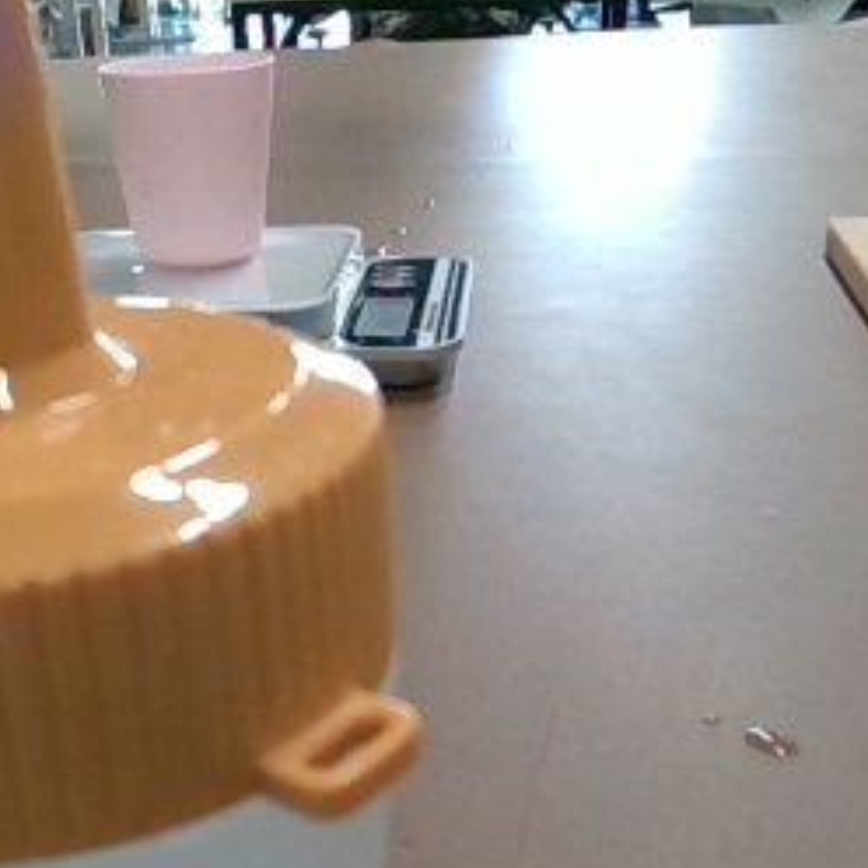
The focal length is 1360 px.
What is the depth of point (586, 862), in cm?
28.6
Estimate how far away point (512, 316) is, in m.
0.632
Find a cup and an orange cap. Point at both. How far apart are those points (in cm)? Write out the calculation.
Cup: pixel (190, 113), depth ≈ 55.3 cm
Orange cap: pixel (12, 575), depth ≈ 6.8 cm
Difference in the image plane ≈ 18.3 cm
Depth difference = 55.3 − 6.8 = 48.5 cm
Straight-line distance = √(difference in the image plane² + depth difference²) = √(18.3² + 48.5²) = 51.8 cm
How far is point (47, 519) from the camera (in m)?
0.071
